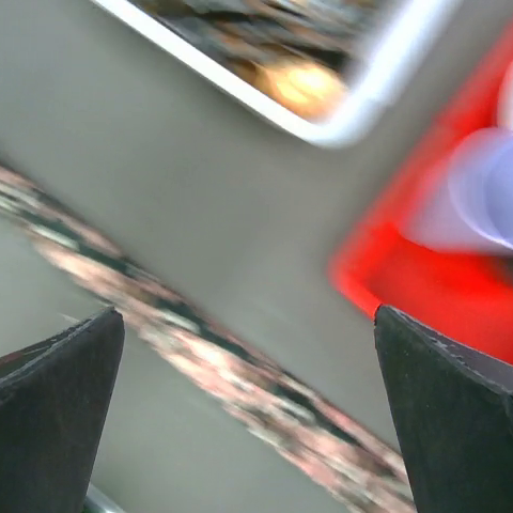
Straight-line range from the fingertips to the strip: 33.1 centimetres.
